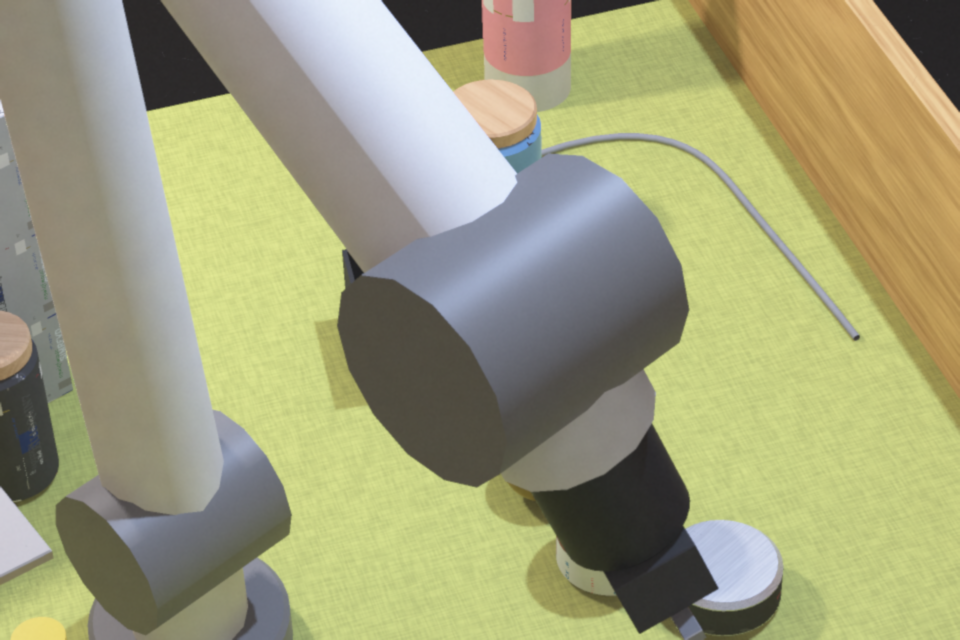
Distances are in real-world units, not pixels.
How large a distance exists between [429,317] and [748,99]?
1196 millimetres

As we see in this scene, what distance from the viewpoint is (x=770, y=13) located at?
2.14 metres

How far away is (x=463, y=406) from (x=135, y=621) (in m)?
0.65

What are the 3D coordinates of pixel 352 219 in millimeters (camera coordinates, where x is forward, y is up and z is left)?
(1131, 45, 57)

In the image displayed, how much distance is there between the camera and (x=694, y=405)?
194.0 centimetres

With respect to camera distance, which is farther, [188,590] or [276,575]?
[276,575]

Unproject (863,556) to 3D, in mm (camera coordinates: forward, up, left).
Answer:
(1821, -169, -275)

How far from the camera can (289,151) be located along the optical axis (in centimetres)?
115.1

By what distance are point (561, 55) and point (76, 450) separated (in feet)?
1.85

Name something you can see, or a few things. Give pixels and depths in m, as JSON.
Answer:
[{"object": "can", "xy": [737, 577], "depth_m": 1.763}]

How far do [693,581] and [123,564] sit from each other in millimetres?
555

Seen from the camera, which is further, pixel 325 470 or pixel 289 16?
pixel 325 470

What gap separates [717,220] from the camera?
2101 millimetres

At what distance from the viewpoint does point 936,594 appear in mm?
1793

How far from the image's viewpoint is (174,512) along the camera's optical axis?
1.63 m

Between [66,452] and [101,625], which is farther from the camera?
[66,452]

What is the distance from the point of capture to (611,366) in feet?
3.63

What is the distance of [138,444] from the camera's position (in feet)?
5.24
